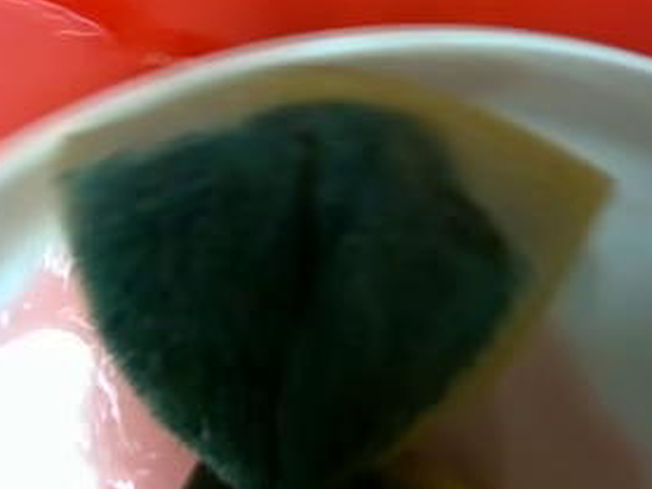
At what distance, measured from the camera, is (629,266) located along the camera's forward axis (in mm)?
109

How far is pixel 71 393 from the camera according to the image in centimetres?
9.9

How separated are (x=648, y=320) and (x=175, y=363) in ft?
0.220

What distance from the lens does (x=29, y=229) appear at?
93 millimetres

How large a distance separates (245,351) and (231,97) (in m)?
0.031

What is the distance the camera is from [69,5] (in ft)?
0.302

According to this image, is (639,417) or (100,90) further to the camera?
(639,417)

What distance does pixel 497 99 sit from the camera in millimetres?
100

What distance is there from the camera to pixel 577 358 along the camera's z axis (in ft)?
0.366

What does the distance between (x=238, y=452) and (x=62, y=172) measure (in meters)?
0.040

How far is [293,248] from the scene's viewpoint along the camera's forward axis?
0.089 metres

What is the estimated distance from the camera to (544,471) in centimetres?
11.4

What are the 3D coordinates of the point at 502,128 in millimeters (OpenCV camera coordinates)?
(23, -15, 101)

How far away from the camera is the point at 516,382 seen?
0.110m

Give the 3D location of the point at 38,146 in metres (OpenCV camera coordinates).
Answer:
(-0.036, -0.012, 0.094)

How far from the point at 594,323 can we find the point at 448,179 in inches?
1.26

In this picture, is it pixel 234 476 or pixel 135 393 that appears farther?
pixel 135 393

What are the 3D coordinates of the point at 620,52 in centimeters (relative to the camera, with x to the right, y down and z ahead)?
(4.1, -2.7, 10.6)

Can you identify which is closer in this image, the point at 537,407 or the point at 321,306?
the point at 321,306

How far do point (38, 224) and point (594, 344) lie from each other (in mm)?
78

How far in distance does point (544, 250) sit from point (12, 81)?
73 mm
